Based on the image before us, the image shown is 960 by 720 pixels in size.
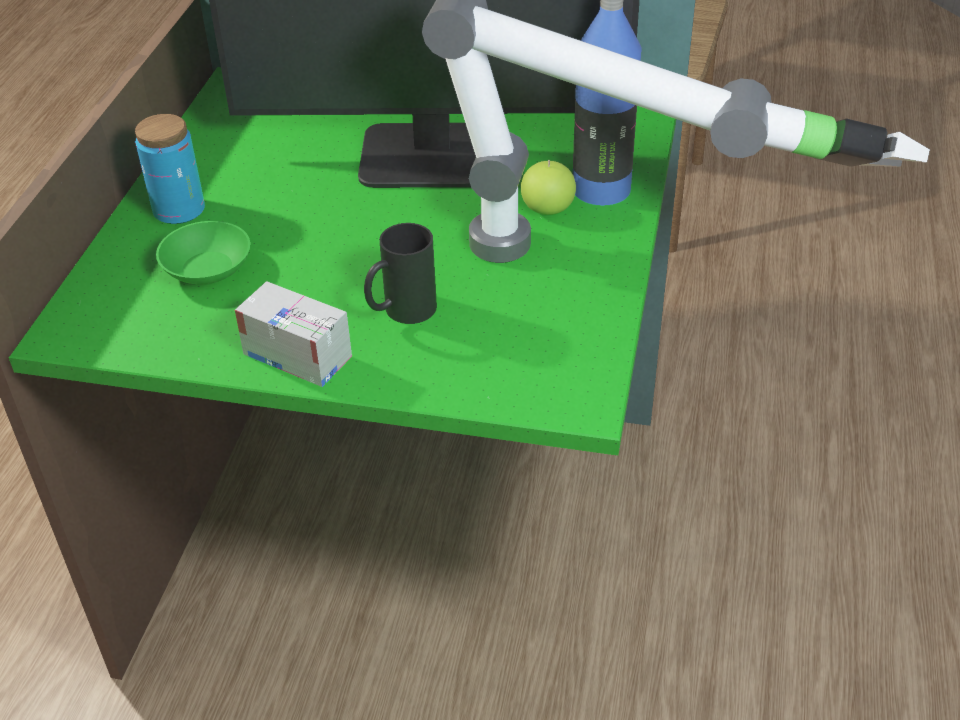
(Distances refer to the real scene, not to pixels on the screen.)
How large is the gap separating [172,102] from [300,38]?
330 millimetres

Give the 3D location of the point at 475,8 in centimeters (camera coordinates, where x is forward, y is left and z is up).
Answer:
(152.2, 0.6, 43.1)

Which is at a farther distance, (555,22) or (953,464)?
(953,464)

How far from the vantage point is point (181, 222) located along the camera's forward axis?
180.9 cm

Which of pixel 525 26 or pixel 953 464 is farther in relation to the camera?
pixel 953 464

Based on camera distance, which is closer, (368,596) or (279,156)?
(279,156)

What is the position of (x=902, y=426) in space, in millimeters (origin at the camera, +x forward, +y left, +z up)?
(2505, -853, -134)

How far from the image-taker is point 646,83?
1482mm

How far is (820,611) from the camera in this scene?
7.149 ft

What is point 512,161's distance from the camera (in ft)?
5.376

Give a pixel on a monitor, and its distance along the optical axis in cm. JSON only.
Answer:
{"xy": [382, 75], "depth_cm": 183.3}

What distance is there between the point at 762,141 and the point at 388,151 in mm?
669

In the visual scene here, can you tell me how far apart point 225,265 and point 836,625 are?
1.218m

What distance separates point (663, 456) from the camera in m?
2.457

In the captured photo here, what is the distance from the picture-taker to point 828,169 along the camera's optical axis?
125.14 inches

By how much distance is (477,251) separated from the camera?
5.686ft

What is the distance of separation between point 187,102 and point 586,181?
716 mm

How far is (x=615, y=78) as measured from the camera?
4.883 feet

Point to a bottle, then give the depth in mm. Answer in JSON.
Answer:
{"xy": [605, 118], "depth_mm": 1730}
